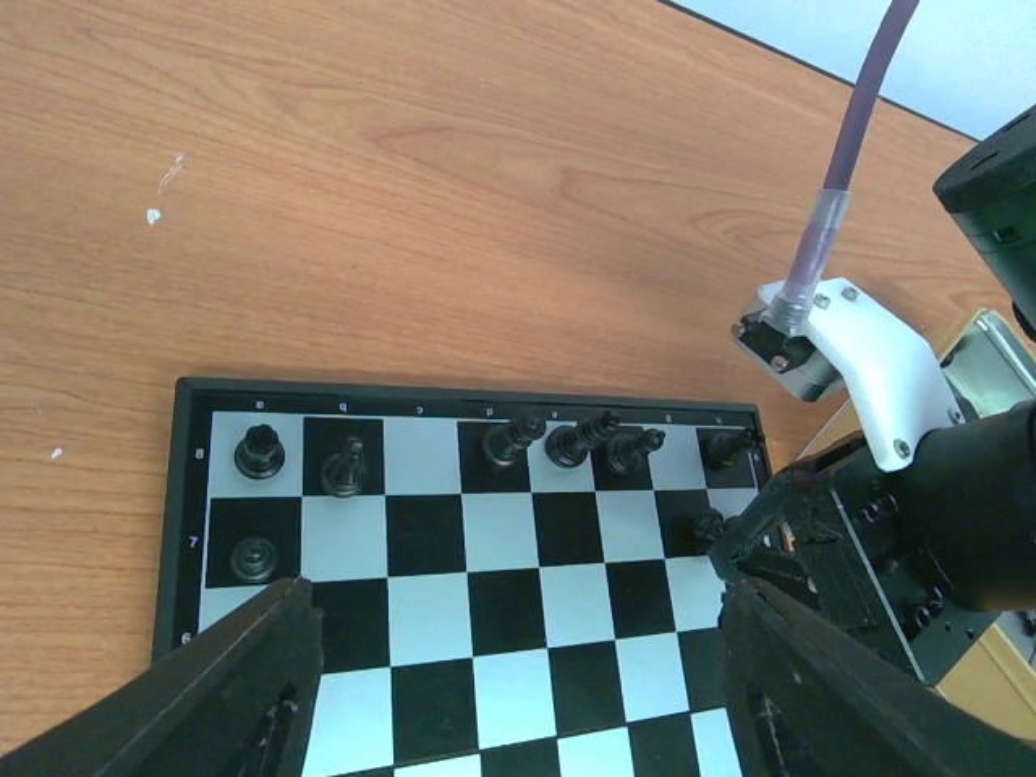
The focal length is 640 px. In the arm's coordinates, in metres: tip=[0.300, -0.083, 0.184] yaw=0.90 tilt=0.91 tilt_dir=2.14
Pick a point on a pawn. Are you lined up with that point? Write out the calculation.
Pawn: at (251, 556)
Where the gripper would land, going straight down: (355, 647)
Gap right in the picture ≈ -0.039 m
Gap up in the picture ≈ 0.029 m
Picture right, in the arm's axes = (cos(yaw), sin(yaw)) = (cos(0.90), sin(0.90)) = (0.622, 0.783)
Picture up, in the arm's axes = (-sin(yaw), cos(yaw)) = (-0.783, 0.622)
Move = gap right × picture right + gap up × picture up = -0.039 × (0.622, 0.783) + 0.029 × (-0.783, 0.622) = (-0.047, -0.012) m
New position = tip + move = (0.300, -0.083) + (-0.047, -0.012) = (0.253, -0.095) m
Length of the move = √((-0.047)² + (-0.012)²) = 0.049 m
Lined up (within 0.02 m)? 0.049 ≥ 0.02, so no
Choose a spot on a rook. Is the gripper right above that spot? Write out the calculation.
Rook: at (259, 450)
Where the gripper would land, going straight down: (355, 647)
Gap right in the picture ≈ -0.042 m
Gap up in the picture ≈ 0.061 m
Picture right, in the arm's axes = (cos(yaw), sin(yaw)) = (cos(0.90), sin(0.90)) = (0.622, 0.783)
Picture up, in the arm's axes = (-sin(yaw), cos(yaw)) = (-0.783, 0.622)
Move = gap right × picture right + gap up × picture up = -0.042 × (0.622, 0.783) + 0.061 × (-0.783, 0.622) = (-0.074, 0.005) m
New position = tip + move = (0.300, -0.083) + (-0.074, 0.005) = (0.226, -0.078) m
Length of the move = √((-0.074)² + 0.005²) = 0.074 m
Lined up (within 0.02 m)? 0.074 ≥ 0.02, so no
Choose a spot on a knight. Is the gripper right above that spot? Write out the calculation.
Knight: at (342, 470)
Where the gripper would land, going straight down: (355, 647)
Gap right in the picture ≈ -0.014 m
Gap up in the picture ≈ 0.059 m
Picture right, in the arm's axes = (cos(yaw), sin(yaw)) = (cos(0.90), sin(0.90)) = (0.622, 0.783)
Picture up, in the arm's axes = (-sin(yaw), cos(yaw)) = (-0.783, 0.622)
Move = gap right × picture right + gap up × picture up = -0.014 × (0.622, 0.783) + 0.059 × (-0.783, 0.622) = (-0.055, 0.026) m
New position = tip + move = (0.300, -0.083) + (-0.055, 0.026) = (0.245, -0.057) m
Length of the move = √((-0.055)² + 0.026²) = 0.061 m
Lined up (within 0.02 m)? 0.061 ≥ 0.02, so no
